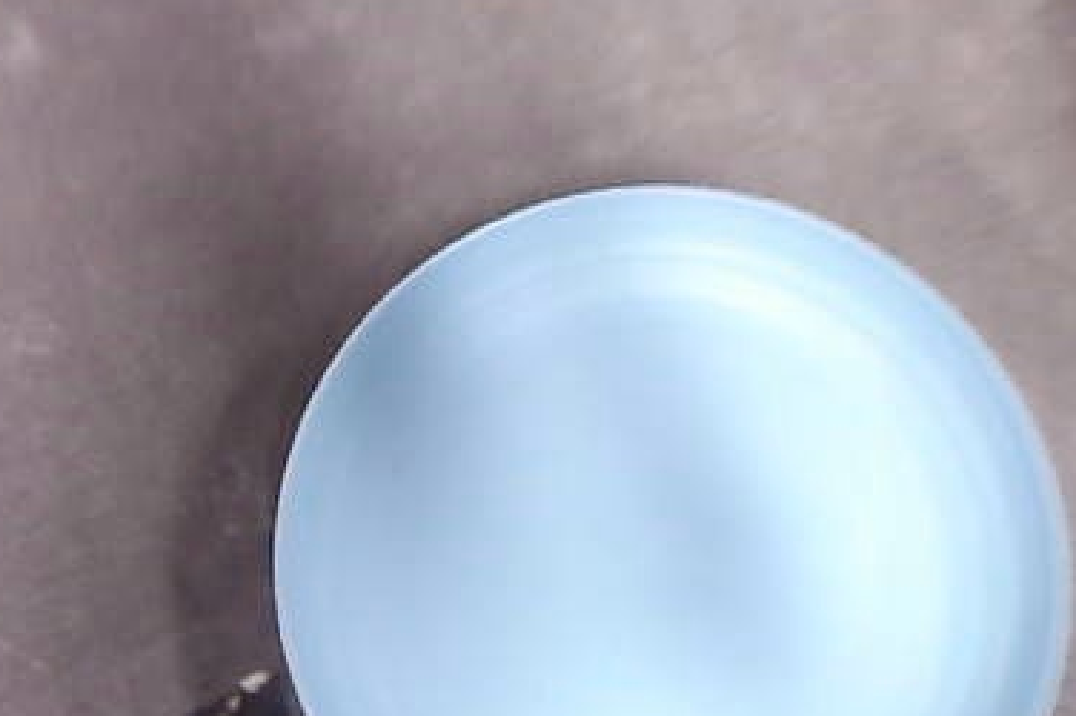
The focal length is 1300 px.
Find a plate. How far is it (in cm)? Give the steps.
Position in the image: (673, 562)
Endpoints: (276, 575), (1068, 575)
Apparent size = 1068 - 276 = 792 px
Real size ≈ 20.5 cm
Depth = focal length · real size / apparent size = 1300 · 20.5 / 792 = 33.6 cm
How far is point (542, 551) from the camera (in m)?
0.343
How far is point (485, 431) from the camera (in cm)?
35.0
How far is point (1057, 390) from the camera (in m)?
0.389
